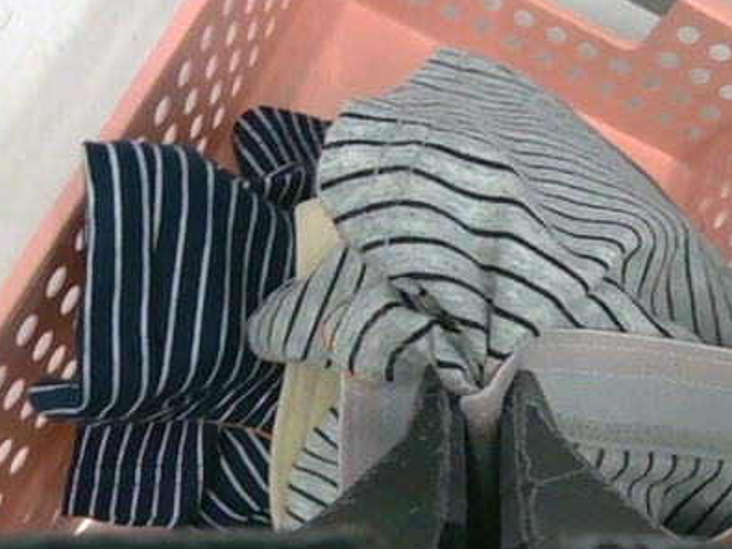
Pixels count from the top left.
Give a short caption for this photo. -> Gripper grasping striped clothing in a basket
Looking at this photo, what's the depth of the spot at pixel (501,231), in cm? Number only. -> 14.3
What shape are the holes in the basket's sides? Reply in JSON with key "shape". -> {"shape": "oval"}
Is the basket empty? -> No, there are striped fabric items in it.
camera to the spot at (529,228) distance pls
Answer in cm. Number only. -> 14.3
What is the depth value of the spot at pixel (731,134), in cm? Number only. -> 32.2
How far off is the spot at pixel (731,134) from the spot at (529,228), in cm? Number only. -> 22.4
